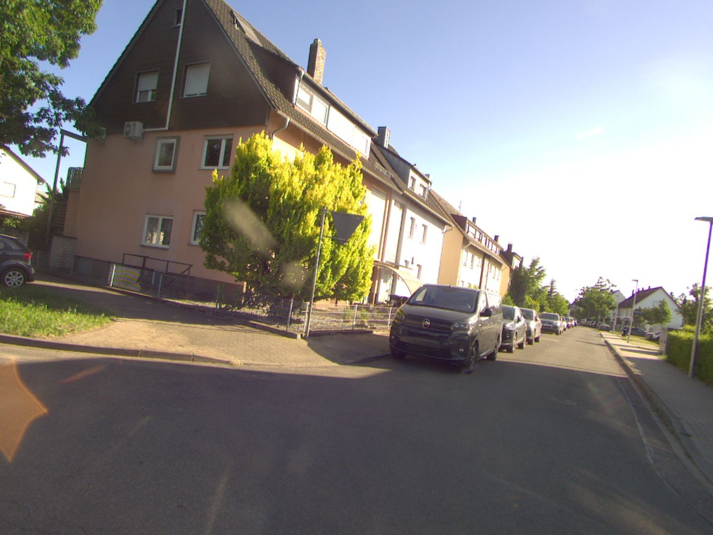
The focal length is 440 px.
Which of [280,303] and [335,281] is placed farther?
[280,303]

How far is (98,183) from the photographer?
20.1m

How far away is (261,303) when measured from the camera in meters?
11.8

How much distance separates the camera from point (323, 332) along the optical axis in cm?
1110

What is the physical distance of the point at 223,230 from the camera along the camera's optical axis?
11712mm

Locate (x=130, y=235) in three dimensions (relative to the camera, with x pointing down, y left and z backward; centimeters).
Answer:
(-131, 968, -1866)

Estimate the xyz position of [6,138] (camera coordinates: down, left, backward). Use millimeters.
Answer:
(-4566, 12929, -16073)

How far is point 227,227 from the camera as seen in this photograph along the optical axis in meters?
11.3

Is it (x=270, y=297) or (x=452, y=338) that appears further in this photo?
(x=270, y=297)

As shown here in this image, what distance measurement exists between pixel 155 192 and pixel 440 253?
72.2 ft

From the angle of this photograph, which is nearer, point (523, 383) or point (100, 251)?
point (523, 383)

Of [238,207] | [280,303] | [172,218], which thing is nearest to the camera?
[238,207]

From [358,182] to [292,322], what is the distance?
14.5 feet

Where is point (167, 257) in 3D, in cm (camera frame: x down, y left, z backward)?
(-39, 761, -1750)

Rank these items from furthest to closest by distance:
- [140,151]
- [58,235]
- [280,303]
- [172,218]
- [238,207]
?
[58,235], [140,151], [172,218], [280,303], [238,207]

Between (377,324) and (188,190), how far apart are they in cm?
898

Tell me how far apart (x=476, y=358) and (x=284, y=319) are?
17.1 feet

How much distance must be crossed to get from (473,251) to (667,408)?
117ft

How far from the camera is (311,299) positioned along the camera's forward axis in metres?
12.7

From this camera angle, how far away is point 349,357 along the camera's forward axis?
9316mm

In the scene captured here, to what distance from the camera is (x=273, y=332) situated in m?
10.3

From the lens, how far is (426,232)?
3100 cm

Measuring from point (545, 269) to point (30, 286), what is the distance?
65.0 metres
